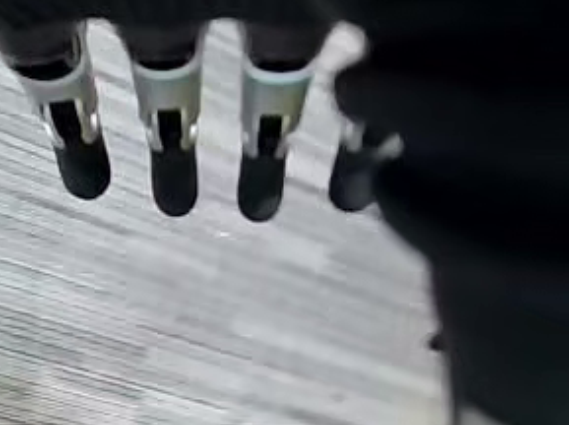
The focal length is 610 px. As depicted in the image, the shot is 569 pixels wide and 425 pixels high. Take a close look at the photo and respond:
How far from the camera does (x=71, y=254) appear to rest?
1.926ft

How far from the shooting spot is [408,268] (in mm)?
775

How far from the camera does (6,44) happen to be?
100 mm

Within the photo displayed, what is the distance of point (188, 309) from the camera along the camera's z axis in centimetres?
62.5

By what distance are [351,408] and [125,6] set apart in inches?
25.76

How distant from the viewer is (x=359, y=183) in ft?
0.461

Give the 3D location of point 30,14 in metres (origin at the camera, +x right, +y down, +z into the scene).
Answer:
(-0.034, -0.026, 0.087)

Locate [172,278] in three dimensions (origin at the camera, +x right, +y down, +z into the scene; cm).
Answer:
(-11.6, 6.8, 62.6)

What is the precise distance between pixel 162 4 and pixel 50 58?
4.2 cm

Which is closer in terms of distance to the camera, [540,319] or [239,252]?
[540,319]

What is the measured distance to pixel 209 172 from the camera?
2.235ft

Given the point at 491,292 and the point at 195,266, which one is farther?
the point at 195,266

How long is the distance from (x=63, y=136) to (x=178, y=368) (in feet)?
1.587

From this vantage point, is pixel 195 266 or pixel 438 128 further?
pixel 195 266

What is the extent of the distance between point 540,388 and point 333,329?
650mm

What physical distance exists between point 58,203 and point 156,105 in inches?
18.87

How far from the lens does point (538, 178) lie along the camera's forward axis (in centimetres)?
5.3

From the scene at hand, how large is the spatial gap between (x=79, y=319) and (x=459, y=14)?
0.572 m

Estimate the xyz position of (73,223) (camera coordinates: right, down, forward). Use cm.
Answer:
(-20.4, 1.2, 59.6)

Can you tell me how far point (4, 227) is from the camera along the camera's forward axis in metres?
0.566

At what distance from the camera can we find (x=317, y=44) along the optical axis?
10.3 centimetres
